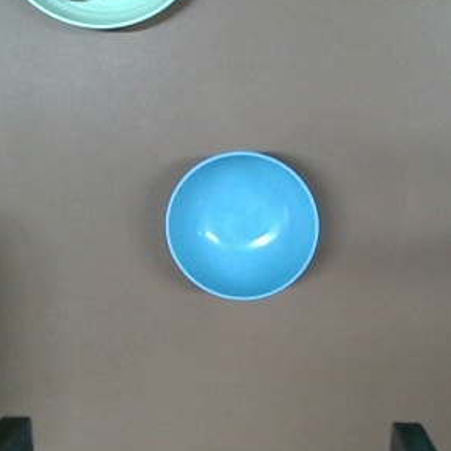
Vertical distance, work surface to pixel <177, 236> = 1.4 inches
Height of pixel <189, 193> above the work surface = 1.0 inches
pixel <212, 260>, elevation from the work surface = 0.7 inches
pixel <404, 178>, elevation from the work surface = 0.0 inches
